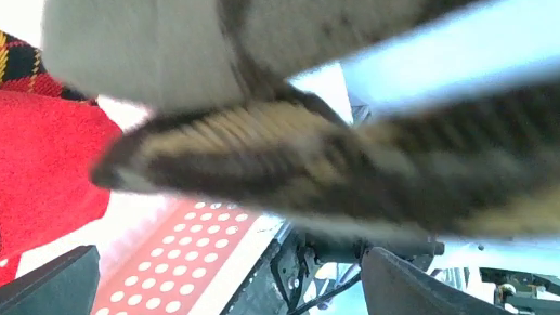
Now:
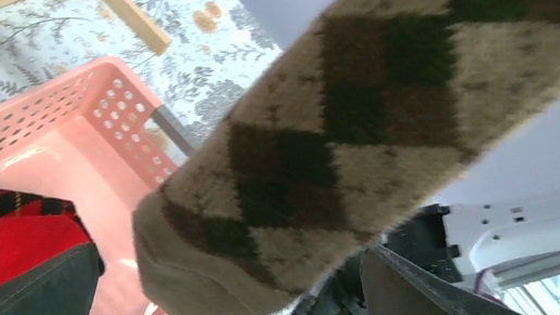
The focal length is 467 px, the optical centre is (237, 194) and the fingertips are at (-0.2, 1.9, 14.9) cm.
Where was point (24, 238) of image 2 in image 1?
[56, 134]
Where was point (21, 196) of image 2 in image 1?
[39, 57]
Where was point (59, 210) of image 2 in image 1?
[86, 97]
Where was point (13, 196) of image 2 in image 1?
[31, 54]
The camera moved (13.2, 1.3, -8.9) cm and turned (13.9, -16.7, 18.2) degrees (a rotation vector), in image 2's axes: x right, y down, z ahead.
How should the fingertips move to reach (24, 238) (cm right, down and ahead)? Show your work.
Match in image 1: (56, 134)
Lens distortion: small
Corrected for the turn = (56, 134) rotated by (-13.9, 16.7, -18.2) degrees = (206, 282)
Shift in x = 206 - 24 = 182 px
Pixels from centre = 206 - 237 = -31 px
Depth = (focal length · move right - pixels from centre · move ahead) / shift = (467 · 13.2 - (-31) · (-8.9)) / 182 = (6164.4 - 275.9) / 182 = 5888.5 / 182 = 32.4 cm
Right of the camera = (x - centre x) · depth / focal length = (24 - 237) · 32.4 / 467 = -14.8 cm
Down from the camera = (y - centre y) · depth / focal length = (238 - 194) · 32.4 / 467 = 3.1 cm
From the fingertips = (right, down, depth) - fingertips = (-14.8, 3.1, 32.4) - (-0.2, 1.9, 14.9) = (-14.6, 1.2, 17.5) cm
Would closing now pinch that exact spot? no
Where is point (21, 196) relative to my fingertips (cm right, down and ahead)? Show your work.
Match in image 1: (39, 57)
Lens distortion: small
Corrected for the turn = (39, 57) rotated by (-13.9, 16.7, -18.2) degrees = (175, 220)
Shift in x = 175 - 21 = 154 px
Pixels from centre = 175 - 237 = -62 px
Depth = (focal length · move right - pixels from centre · move ahead) / shift = (467 · 13.2 - (-62) · (-8.9)) / 154 = (6164.4 - 551.8) / 154 = 5612.6 / 154 = 36.4 cm
Right of the camera ≈ -17.0 cm
Down from the camera ≈ 0.2 cm
From the fingertips = (right, down, depth) - fingertips = (-17.0, 0.2, 36.4) - (-0.2, 1.9, 14.9) = (-16.8, -1.7, 21.5) cm
Would closing now pinch that exact spot? no
